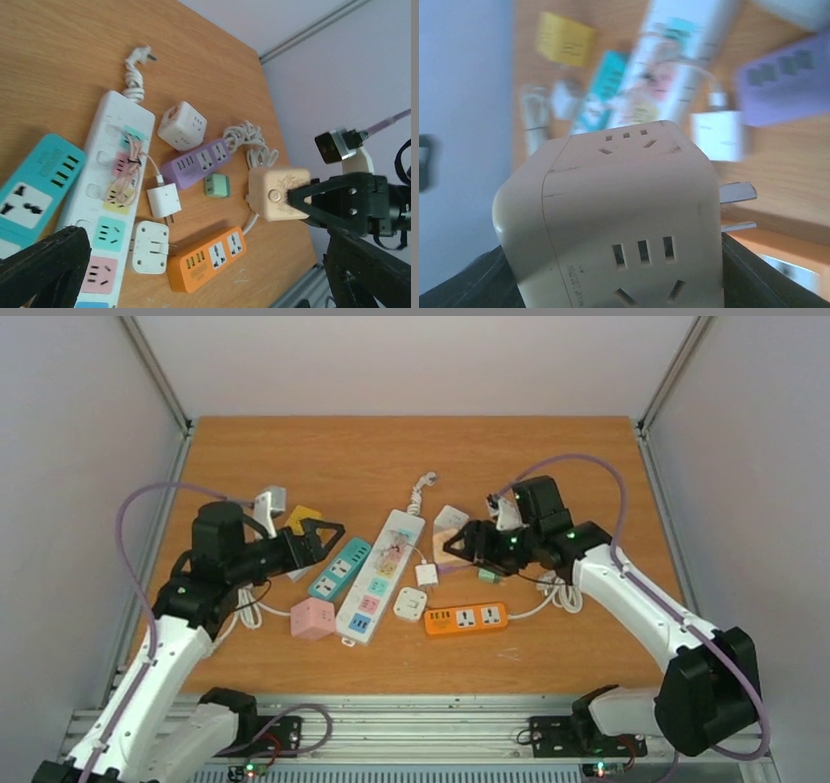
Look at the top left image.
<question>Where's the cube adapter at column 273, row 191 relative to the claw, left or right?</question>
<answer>right</answer>
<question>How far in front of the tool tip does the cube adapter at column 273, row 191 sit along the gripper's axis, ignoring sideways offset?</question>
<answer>14.9 cm</answer>
